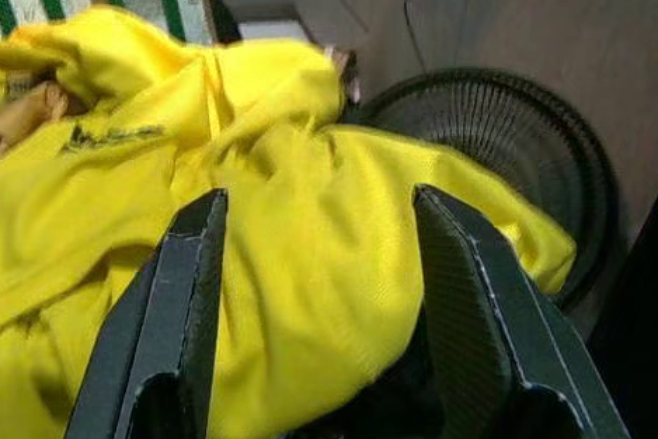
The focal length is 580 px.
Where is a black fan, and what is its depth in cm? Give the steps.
Position in the image: (491, 115)
Endpoints: (422, 76), (608, 244)
Size in the image = sqrt((608 - 422)^2 + (244 - 76)^2) = 251 px
True size ≈ 27.4 cm
Distance from the camera = focal length * true size / size in the image = 580 * 27.4 / 251 = 63.3 cm
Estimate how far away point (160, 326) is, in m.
0.074
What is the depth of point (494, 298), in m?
0.076
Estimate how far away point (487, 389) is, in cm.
7.2
